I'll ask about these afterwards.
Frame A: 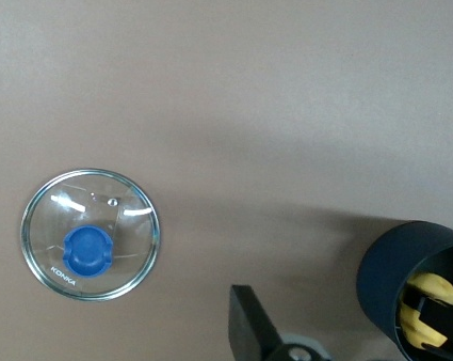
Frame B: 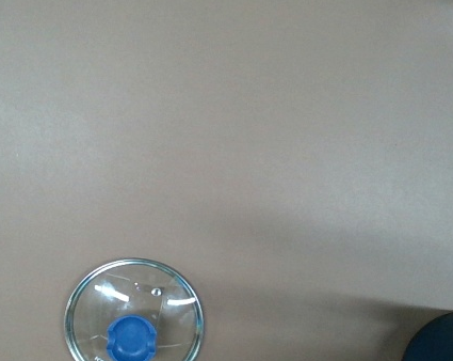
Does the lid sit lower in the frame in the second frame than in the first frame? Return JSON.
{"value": "yes"}
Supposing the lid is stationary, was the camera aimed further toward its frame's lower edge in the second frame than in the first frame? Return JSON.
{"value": "no"}
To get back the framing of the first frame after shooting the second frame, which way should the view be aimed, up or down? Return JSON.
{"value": "down"}
